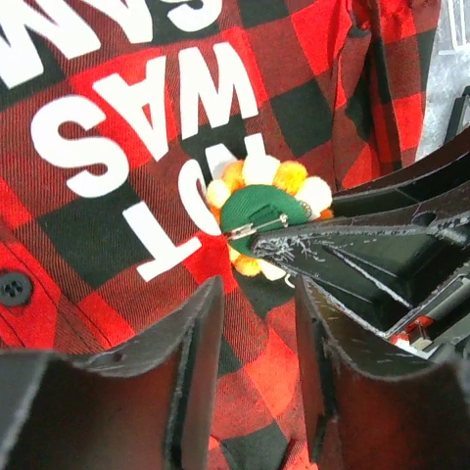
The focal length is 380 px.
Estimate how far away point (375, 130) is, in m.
0.27
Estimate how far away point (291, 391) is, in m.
0.22
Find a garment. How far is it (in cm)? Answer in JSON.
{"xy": [87, 122], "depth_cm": 14.8}
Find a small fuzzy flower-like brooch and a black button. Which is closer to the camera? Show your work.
Small fuzzy flower-like brooch: at (261, 195), depth ≈ 17.7 cm
Black button: at (14, 286), depth ≈ 13.9 cm
Comparison: 13.9 < 17.7
Answer: black button
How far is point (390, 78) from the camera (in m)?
0.27
